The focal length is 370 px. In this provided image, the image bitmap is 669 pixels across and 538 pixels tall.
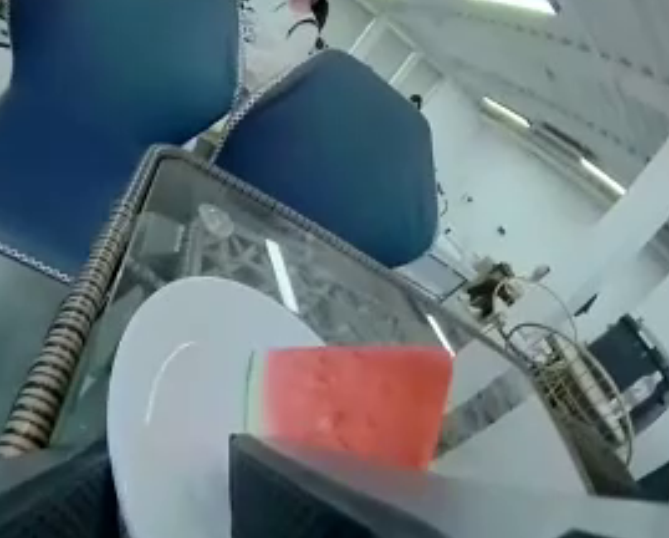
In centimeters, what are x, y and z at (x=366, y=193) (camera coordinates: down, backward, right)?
(-13.5, -70.2, 6.1)

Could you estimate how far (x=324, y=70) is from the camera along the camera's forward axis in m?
0.598

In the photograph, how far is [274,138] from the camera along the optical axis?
1.925 ft

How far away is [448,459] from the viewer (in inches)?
10.79

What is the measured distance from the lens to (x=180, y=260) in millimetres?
208

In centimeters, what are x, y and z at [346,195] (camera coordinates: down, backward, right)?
(-12.9, -68.7, 2.5)

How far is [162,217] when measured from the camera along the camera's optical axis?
21.8cm

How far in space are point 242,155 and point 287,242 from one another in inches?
12.13

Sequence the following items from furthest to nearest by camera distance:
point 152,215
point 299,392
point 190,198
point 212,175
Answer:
point 212,175, point 190,198, point 152,215, point 299,392

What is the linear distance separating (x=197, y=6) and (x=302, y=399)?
2.355ft

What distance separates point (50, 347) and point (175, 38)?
26.17 inches

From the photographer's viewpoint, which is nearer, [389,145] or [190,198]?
[190,198]

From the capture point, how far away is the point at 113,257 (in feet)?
0.491

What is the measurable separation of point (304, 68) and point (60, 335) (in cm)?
58.8

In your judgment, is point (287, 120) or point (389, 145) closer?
point (287, 120)

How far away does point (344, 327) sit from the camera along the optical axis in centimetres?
30.1

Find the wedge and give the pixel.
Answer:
[349,397]

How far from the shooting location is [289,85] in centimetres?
56.2
